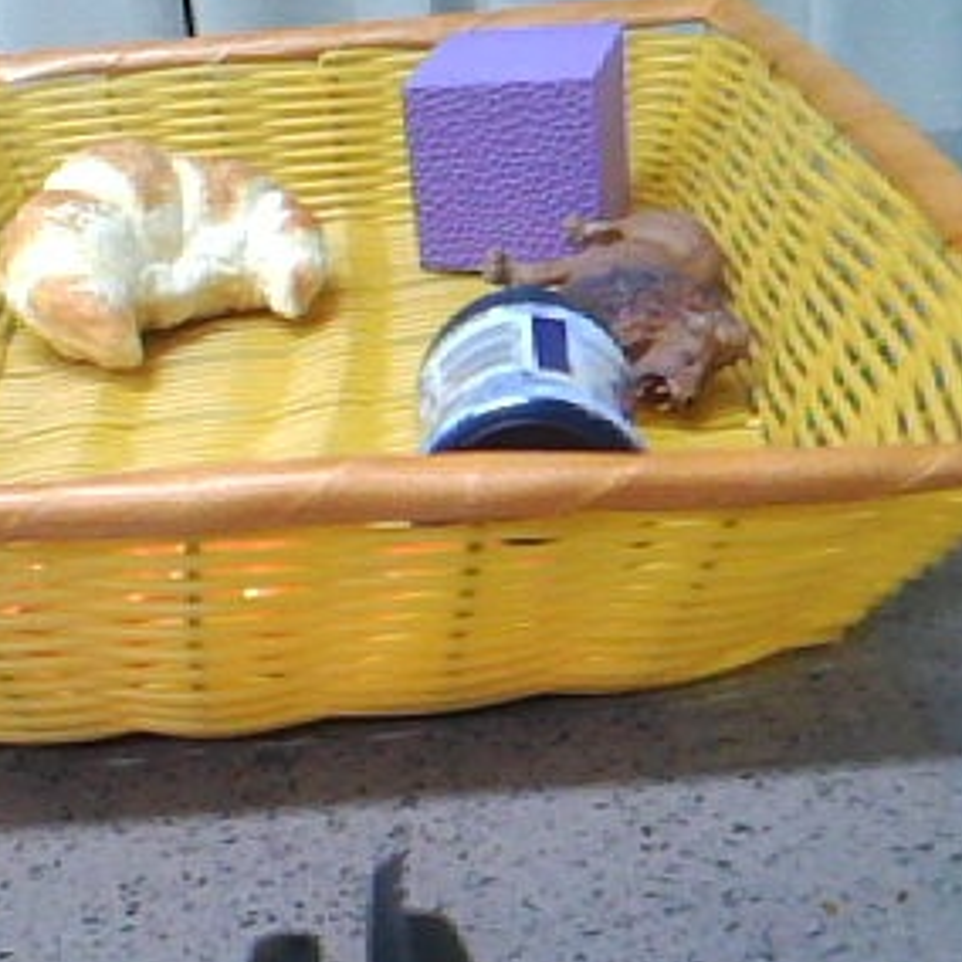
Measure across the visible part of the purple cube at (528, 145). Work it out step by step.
Real span ≈ 6.6 cm
Edge pixels: (410, 152), (623, 141)
Span in pixels = √((623 - 410)² + (152 - 141)²) = 213 px
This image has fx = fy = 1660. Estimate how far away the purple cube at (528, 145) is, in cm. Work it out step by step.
Distance = focal length × real span / span in pixels = 1660 × 6.6 / 213 = 51.4 cm
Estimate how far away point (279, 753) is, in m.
0.309
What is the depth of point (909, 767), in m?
0.285
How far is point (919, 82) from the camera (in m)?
0.714
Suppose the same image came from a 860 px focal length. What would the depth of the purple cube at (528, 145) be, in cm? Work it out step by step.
Distance = focal length × real span / span in pixels = 860 × 6.6 / 213 = 26.6 cm
